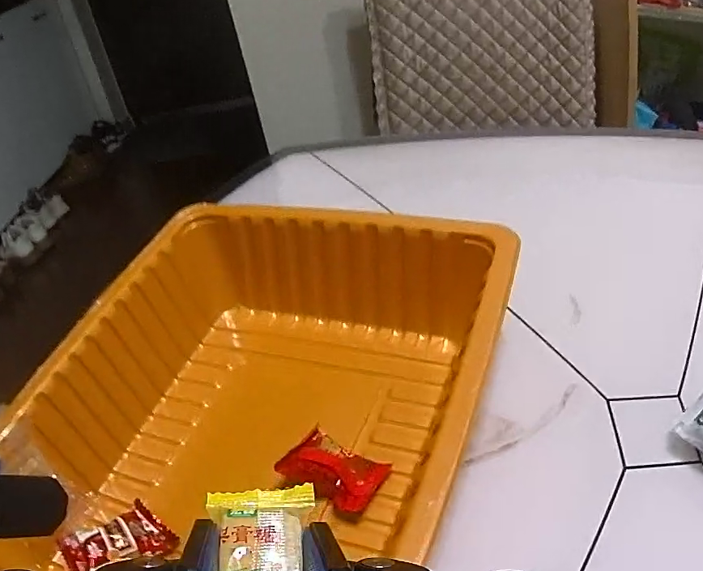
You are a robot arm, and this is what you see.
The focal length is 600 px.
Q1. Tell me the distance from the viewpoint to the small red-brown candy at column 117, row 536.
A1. 25.1 cm

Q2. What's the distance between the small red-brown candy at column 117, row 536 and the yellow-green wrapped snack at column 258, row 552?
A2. 15.8 cm

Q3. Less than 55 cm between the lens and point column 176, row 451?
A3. yes

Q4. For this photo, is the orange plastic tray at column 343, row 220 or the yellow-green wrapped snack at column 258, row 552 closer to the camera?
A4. the yellow-green wrapped snack

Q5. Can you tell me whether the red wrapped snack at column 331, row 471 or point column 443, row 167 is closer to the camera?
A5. the red wrapped snack at column 331, row 471

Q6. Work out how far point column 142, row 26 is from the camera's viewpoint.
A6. 275.7 cm

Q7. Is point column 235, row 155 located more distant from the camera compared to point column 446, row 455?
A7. yes

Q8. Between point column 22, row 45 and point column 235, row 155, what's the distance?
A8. 112.7 cm

